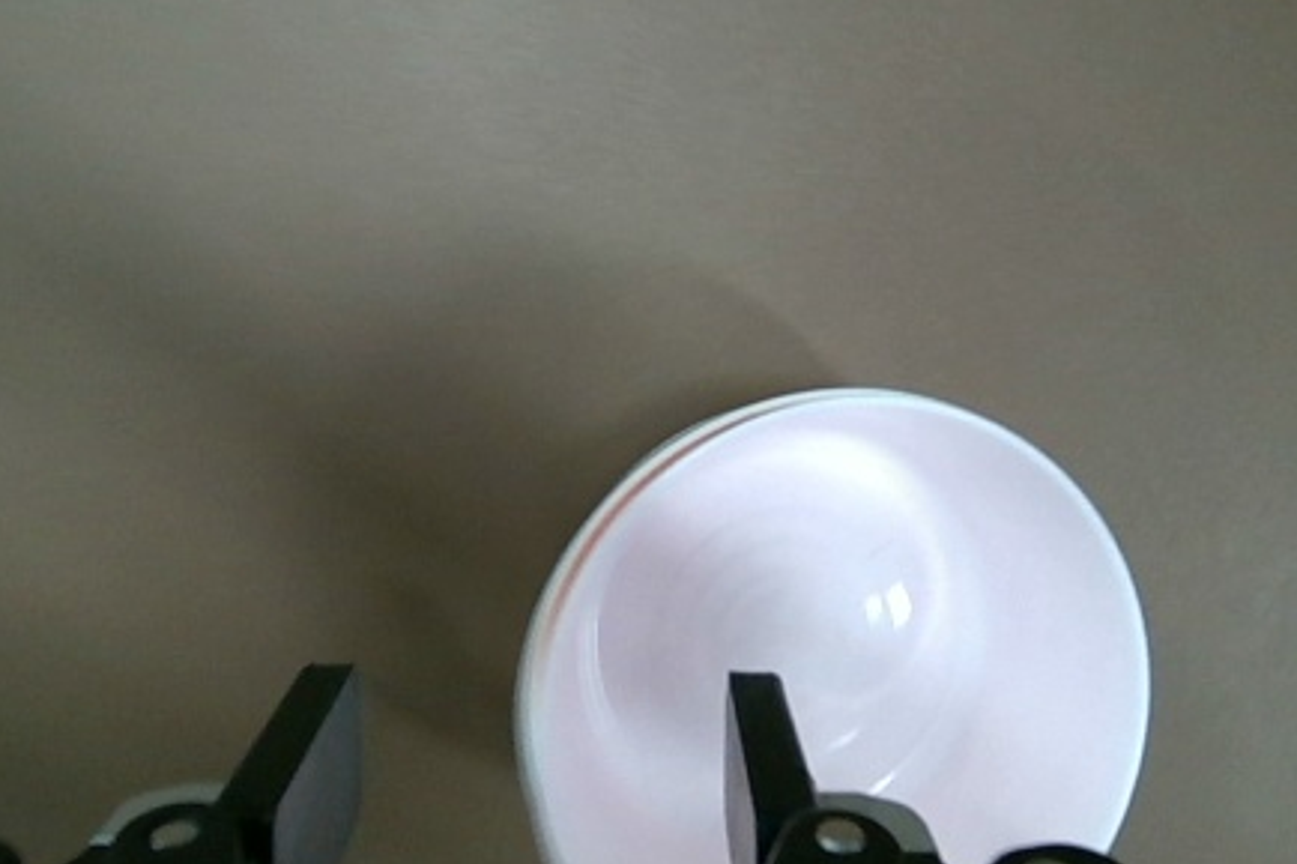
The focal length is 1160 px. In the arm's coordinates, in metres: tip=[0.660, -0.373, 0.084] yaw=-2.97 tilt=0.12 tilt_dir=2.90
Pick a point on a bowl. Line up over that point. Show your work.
Bowl: at (901, 608)
Spot straight below the gripper: (518, 520)
Error right in the image ≈ 0.081 m
Error up in the image ≈ -0.019 m
Image right, in the arm's axes = (cos(yaw), sin(yaw)) = (cos(-2.97), sin(-2.97)) = (-0.985, -0.171)
Image up, in the arm's axes = (-sin(yaw), cos(yaw)) = (0.171, -0.985)
Move = error right * image right + error up * image up = 0.081 * (-0.985, -0.171) + (-0.019) * (0.171, -0.985) = (-0.083, 0.005) m
Goal = tip + move = (0.660, -0.373) + (-0.083, 0.005) = (0.577, -0.368) m
Distance to move = sqrt((-0.083)^2 + 0.005^2) = 0.083 m
Lined up before moving (within 0.02 m)? 0.083 >= 0.02, so no
